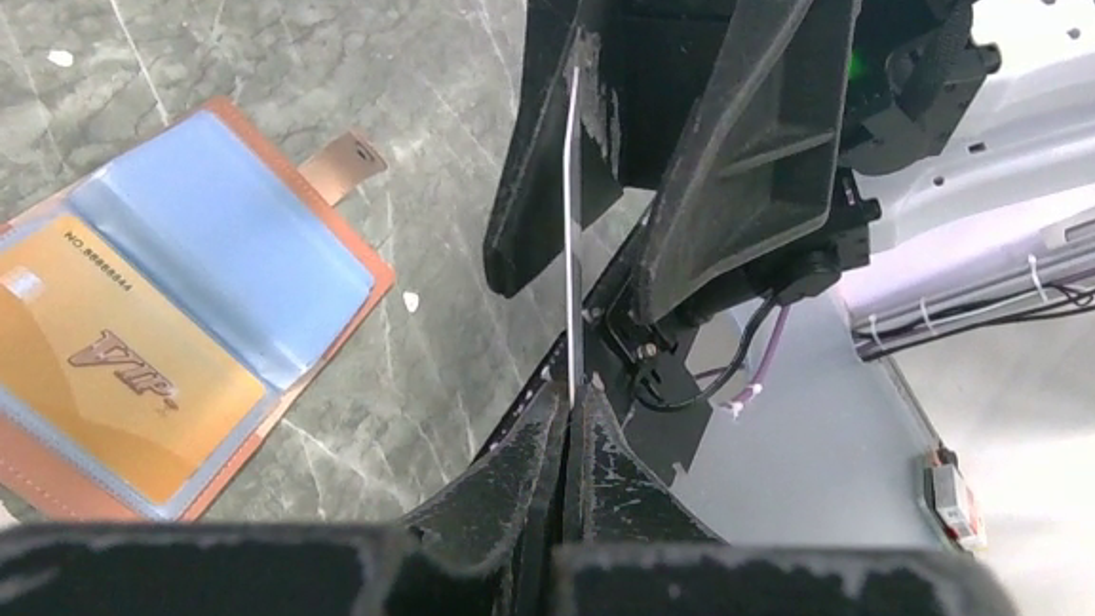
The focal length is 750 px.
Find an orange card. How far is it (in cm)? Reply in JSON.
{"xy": [124, 375], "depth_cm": 23.5}
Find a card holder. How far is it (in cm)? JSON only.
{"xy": [288, 251], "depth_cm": 29.7}
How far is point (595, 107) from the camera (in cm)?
19.0
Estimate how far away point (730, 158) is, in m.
0.165
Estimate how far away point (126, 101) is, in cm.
27.6
